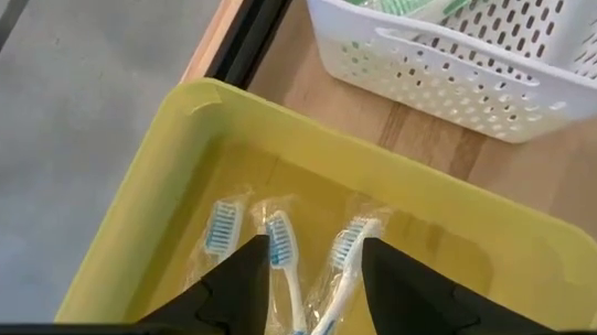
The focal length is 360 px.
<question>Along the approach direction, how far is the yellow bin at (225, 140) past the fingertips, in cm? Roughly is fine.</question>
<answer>Approximately 11 cm.</answer>
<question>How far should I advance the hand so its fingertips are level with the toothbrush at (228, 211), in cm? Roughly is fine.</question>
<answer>Approximately 9 cm.</answer>
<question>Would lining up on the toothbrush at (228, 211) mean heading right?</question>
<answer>No.</answer>
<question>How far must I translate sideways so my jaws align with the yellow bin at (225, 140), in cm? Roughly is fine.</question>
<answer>5 cm left.</answer>
